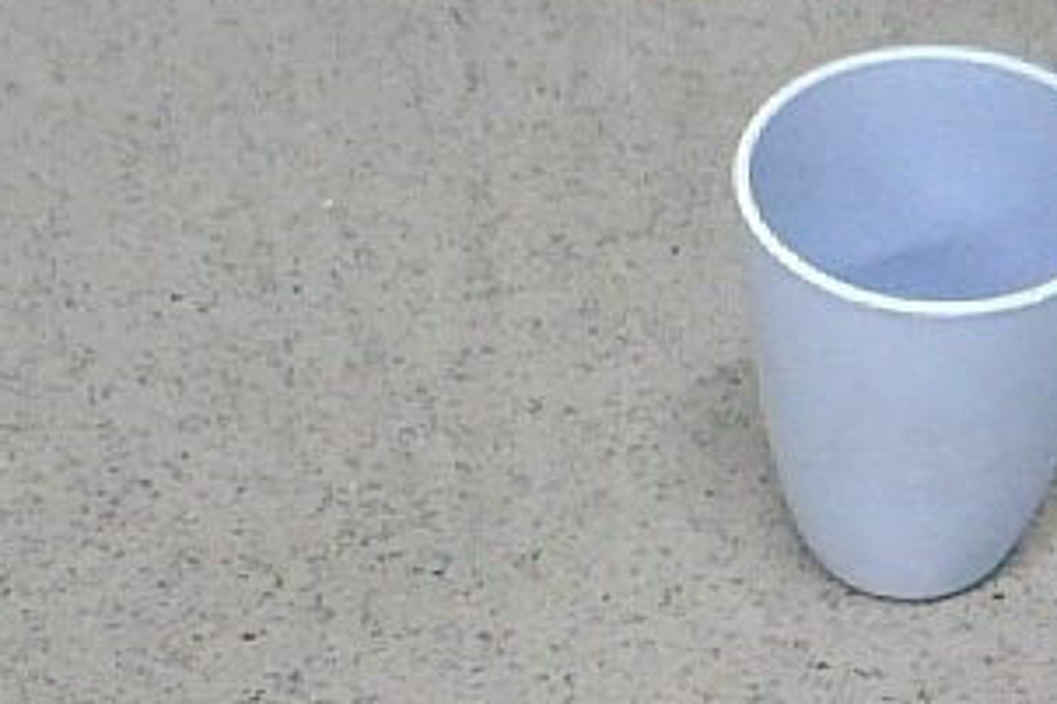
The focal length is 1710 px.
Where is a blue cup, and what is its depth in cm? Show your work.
Position in the image: (936, 197)
Opposite edges: (922, 48), (988, 573)
Size in the image = sqrt((988 - 922)^2 + (573 - 48)^2) = 529 px
Actual size ≈ 11.5 cm
Distance = focal length * actual size / size in the image = 1710 * 11.5 / 529 = 37.2 cm
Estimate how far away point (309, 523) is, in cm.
41.2
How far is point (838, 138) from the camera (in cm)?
35.7
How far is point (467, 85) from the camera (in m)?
0.520
